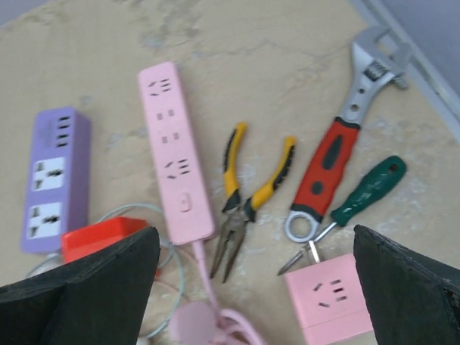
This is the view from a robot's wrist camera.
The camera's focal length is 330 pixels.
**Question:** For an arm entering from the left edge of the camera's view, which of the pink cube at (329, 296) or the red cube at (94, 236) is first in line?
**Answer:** the red cube

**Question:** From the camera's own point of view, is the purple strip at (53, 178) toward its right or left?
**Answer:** left

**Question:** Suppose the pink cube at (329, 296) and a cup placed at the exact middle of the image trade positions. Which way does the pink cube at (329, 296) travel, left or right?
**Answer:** left

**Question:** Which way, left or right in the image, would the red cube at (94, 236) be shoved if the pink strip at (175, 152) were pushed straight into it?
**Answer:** left

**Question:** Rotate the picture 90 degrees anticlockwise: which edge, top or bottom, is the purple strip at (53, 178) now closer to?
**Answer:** bottom

